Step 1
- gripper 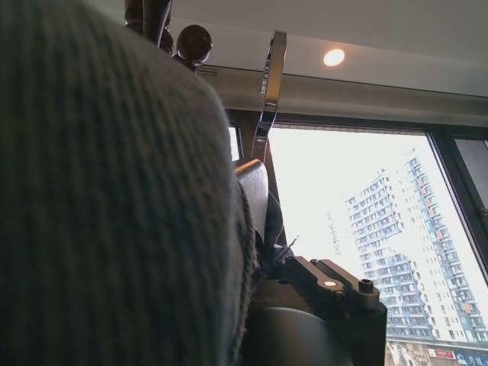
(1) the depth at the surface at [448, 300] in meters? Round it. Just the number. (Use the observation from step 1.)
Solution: 1.5
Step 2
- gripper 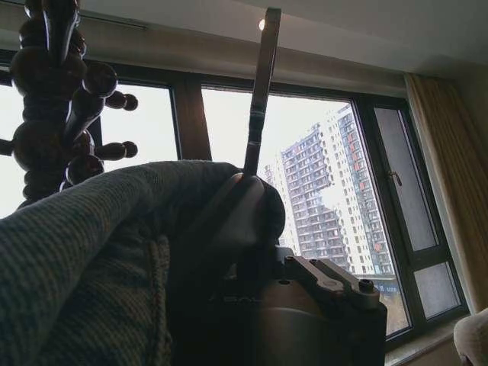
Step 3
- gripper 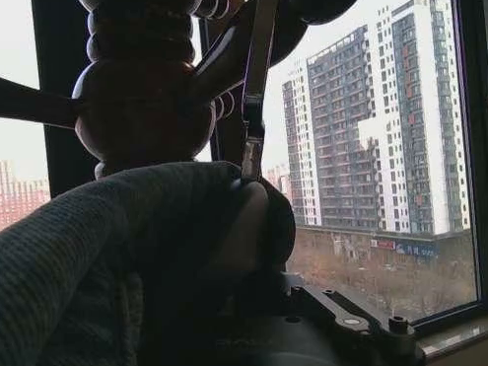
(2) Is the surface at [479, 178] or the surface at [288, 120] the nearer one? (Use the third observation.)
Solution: surface at [288, 120]
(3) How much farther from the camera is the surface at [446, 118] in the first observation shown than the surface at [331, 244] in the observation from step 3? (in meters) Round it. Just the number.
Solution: 0.3
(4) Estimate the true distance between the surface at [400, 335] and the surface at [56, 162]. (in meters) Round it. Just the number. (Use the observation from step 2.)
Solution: 2.0
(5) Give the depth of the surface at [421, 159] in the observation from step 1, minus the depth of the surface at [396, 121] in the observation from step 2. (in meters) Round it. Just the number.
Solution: -0.4
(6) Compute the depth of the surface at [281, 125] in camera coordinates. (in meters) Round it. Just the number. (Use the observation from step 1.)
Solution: 1.7
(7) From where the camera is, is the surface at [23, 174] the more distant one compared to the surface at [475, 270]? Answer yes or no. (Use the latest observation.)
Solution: no
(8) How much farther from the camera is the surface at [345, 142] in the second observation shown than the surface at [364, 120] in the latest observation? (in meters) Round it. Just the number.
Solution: 0.3
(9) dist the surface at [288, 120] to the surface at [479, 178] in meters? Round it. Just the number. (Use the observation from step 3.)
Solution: 1.0
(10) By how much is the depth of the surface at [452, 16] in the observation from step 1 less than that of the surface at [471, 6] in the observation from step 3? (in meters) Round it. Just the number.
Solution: 0.7
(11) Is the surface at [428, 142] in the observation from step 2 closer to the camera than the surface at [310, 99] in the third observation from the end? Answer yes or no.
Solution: no
